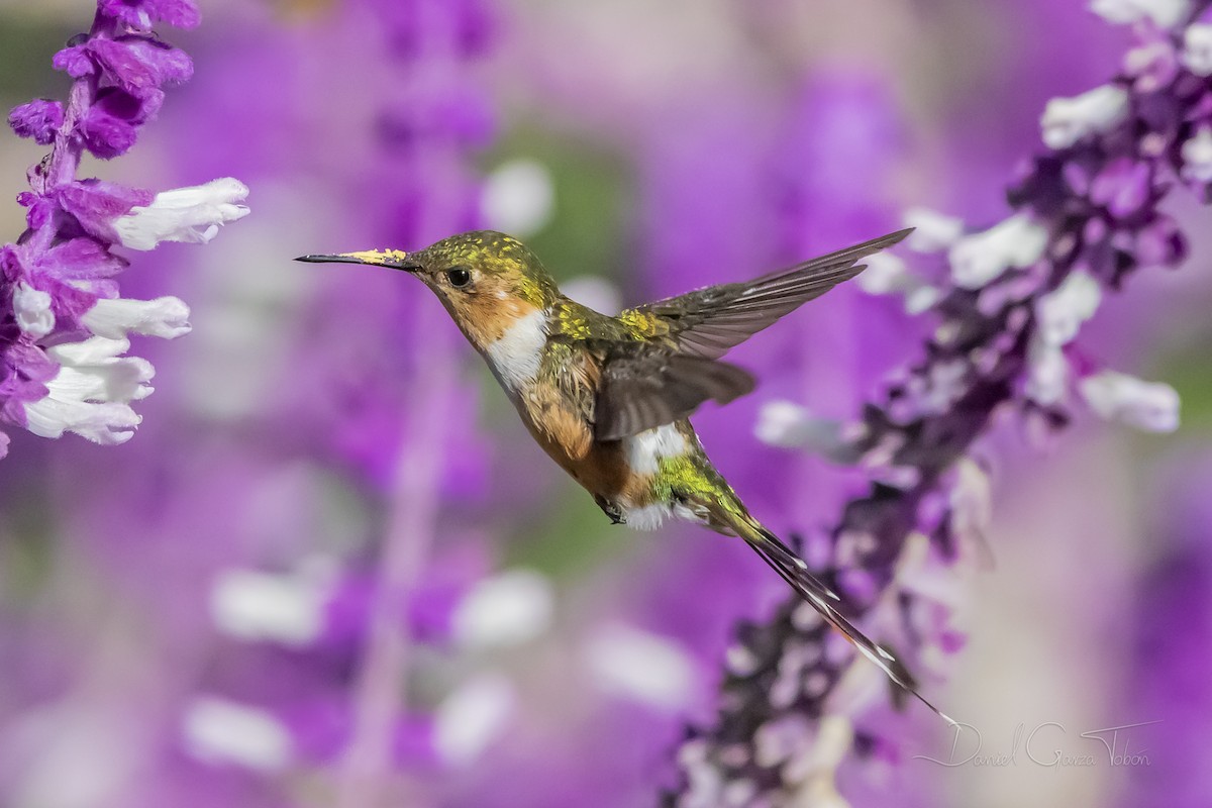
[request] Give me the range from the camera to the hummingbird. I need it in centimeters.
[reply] 23.5 cm
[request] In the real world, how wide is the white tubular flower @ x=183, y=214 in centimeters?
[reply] 0.6 cm
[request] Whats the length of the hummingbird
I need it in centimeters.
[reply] 9.5 cm
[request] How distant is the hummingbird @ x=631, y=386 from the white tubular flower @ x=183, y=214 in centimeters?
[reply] 5.6 cm
